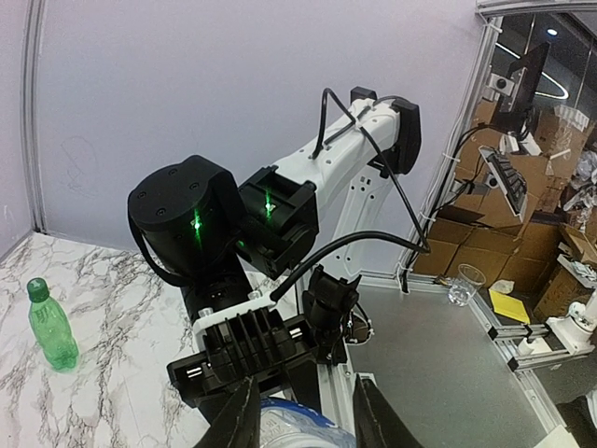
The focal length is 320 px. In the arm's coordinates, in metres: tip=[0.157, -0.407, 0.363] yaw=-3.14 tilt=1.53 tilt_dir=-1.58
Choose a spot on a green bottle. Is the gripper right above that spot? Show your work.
Green bottle: at (49, 327)
Spot straight below the gripper: (287, 437)
Gap right in the picture ≈ -0.308 m
Gap up in the picture ≈ 0.168 m
Picture right, in the arm's axes = (cos(yaw), sin(yaw)) = (cos(-3.14), sin(-3.14)) = (-1.000, -0.002)
Picture up, in the arm's axes = (-sin(yaw), cos(yaw)) = (0.002, -1.000)
Move = gap right · picture right + gap up · picture up = -0.308 · (-1.000, -0.002) + 0.168 · (0.002, -1.000) = (0.308, -0.167) m
Goal = tip + move = (0.157, -0.407) + (0.308, -0.167) = (0.465, -0.574) m
Distance to move = √(0.308² + (-0.167)²) = 0.350 m
Lined up (within 0.02 m)? 0.350 ≥ 0.02, so no
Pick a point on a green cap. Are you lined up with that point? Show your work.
Green cap: at (36, 290)
Spot straight below the gripper: (287, 437)
Gap right in the picture ≈ -0.314 m
Gap up in the picture ≈ 0.172 m
Picture right, in the arm's axes = (cos(yaw), sin(yaw)) = (cos(-3.14), sin(-3.14)) = (-1.000, -0.002)
Picture up, in the arm's axes = (-sin(yaw), cos(yaw)) = (0.002, -1.000)
Move = gap right · picture right + gap up · picture up = -0.314 · (-1.000, -0.002) + 0.172 · (0.002, -1.000) = (0.314, -0.171) m
Goal = tip + move = (0.157, -0.407) + (0.314, -0.171) = (0.471, -0.578) m
Distance to move = √(0.314² + (-0.171)²) = 0.358 m
Lined up (within 0.02 m)? 0.358 ≥ 0.02, so no
